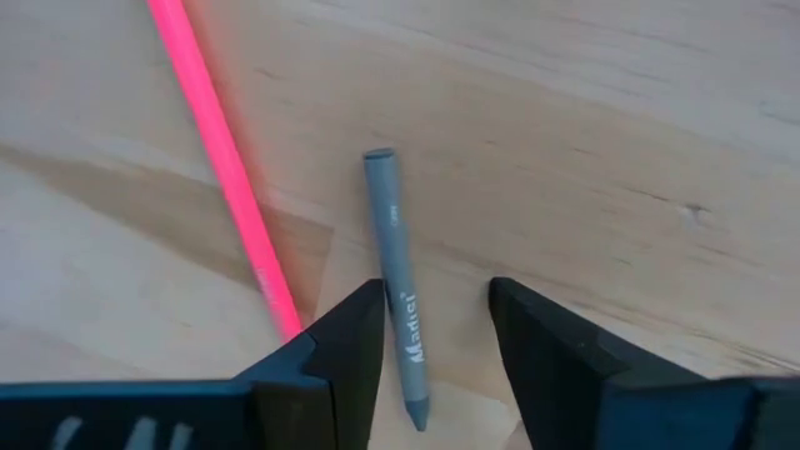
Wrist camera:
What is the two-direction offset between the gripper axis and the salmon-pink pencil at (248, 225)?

5.0 cm to the left, 2.0 cm up

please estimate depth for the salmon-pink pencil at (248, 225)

10.1 cm

